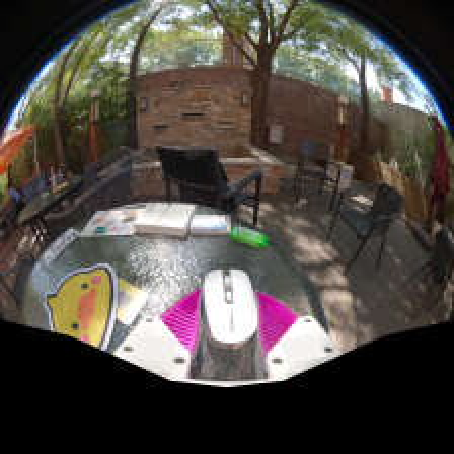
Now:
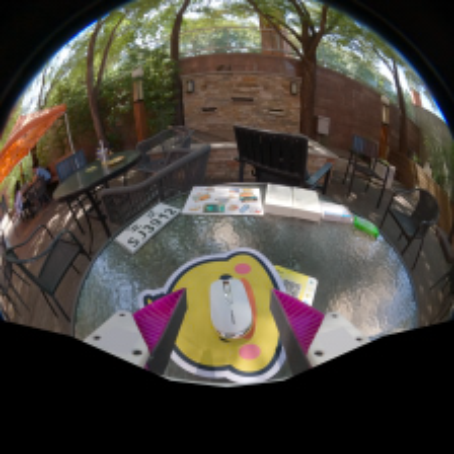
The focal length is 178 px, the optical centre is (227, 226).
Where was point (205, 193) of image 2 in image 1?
[101, 217]
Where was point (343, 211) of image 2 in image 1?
[217, 222]
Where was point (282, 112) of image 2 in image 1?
[232, 124]
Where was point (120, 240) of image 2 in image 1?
[44, 258]
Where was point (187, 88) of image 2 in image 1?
[140, 106]
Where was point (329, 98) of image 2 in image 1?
[282, 106]
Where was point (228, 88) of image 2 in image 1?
[179, 104]
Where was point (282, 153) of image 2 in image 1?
[196, 168]
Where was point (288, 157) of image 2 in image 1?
[201, 171]
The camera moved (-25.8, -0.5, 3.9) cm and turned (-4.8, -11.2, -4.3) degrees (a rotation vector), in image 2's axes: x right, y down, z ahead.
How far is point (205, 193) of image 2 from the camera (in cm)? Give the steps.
In image 1: (101, 217)
Lens distortion: too large to triangulate
Depth ≈ 53.2 cm
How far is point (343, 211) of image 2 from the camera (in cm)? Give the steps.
In image 1: (217, 222)
Lens distortion: too large to triangulate
Depth ≈ 42.5 cm
